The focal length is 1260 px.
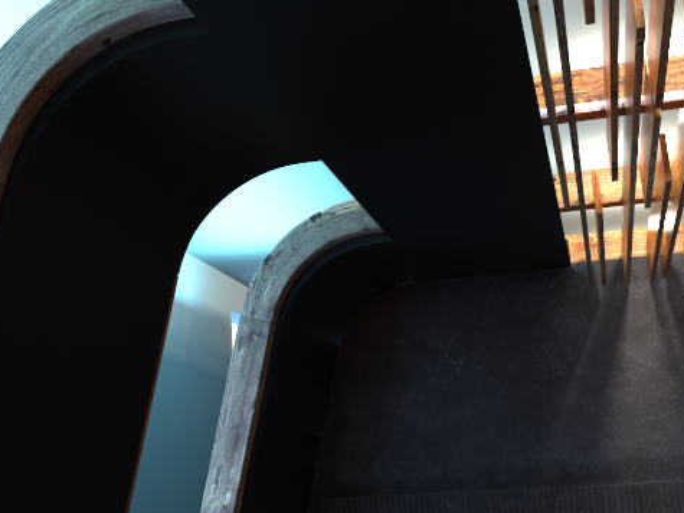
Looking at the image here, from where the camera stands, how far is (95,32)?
362cm

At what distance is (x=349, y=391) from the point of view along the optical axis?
27.3ft

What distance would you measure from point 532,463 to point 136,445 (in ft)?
11.8

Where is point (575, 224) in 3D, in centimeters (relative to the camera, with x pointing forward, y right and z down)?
(933, 165, -24)

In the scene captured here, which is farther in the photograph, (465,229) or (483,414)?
(483,414)

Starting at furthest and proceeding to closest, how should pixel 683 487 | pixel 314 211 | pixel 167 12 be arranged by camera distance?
pixel 314 211
pixel 683 487
pixel 167 12

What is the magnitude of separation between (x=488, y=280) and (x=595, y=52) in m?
2.77

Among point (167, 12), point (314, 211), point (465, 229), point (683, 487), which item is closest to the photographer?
point (167, 12)

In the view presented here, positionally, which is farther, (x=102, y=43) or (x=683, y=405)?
(x=683, y=405)

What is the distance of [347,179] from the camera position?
548 cm

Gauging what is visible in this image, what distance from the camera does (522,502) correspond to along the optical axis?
7982 millimetres

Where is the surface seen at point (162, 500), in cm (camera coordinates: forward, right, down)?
(830, -118, 159)

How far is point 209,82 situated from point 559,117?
156 centimetres

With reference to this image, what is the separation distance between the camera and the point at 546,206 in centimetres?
629

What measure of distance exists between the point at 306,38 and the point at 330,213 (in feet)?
10.1

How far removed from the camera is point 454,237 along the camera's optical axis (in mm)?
6857

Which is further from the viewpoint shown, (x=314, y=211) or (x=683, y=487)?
(x=314, y=211)

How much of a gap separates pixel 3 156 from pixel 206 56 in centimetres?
70

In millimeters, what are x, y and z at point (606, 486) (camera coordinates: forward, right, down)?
(7906, 1558, 1357)

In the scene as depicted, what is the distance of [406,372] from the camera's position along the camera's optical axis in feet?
27.1

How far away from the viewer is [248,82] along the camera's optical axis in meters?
4.13

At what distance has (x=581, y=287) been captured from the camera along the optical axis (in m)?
8.16

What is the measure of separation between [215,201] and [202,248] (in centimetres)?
415
